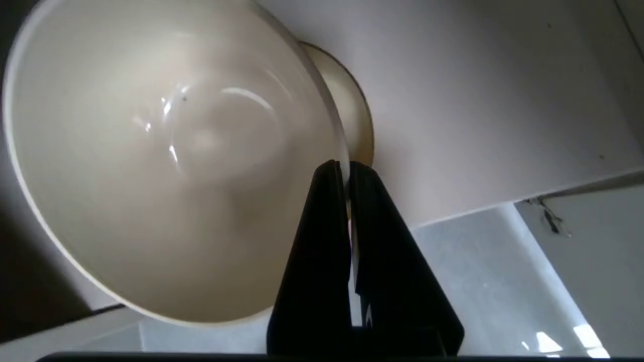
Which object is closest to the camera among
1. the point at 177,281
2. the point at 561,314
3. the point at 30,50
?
the point at 30,50

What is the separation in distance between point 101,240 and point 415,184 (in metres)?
0.17

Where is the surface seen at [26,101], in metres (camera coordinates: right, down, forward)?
(-0.121, -0.032, 0.135)

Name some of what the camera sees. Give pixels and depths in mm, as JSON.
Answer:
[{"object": "cream bowl", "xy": [171, 150], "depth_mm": 184}]

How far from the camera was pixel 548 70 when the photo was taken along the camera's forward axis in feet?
0.59

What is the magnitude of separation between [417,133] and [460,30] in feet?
0.22

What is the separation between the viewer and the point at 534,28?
0.19m

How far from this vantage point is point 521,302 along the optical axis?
51.5 cm

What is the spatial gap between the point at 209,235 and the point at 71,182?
0.226ft

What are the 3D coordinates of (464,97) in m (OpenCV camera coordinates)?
(0.085, -0.049, 0.196)

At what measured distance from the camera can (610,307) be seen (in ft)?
0.98

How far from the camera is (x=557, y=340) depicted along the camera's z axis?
0.49 metres

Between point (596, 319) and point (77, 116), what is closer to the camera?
point (77, 116)

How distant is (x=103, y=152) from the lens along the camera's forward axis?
16.6 centimetres

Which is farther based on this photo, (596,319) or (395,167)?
(596,319)

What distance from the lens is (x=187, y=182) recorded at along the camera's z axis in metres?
0.19

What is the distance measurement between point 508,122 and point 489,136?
0.041ft

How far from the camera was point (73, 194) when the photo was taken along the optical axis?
0.512 ft
